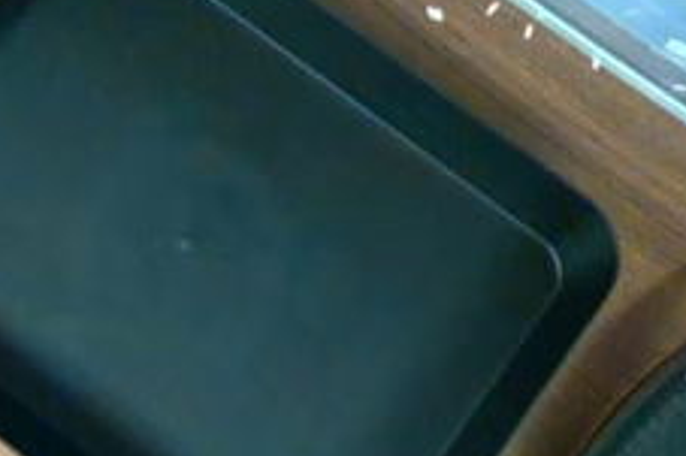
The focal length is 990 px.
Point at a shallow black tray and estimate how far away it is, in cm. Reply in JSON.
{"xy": [237, 279], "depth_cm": 37.4}
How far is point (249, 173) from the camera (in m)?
0.383
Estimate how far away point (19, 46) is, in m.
0.386
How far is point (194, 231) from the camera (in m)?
0.376
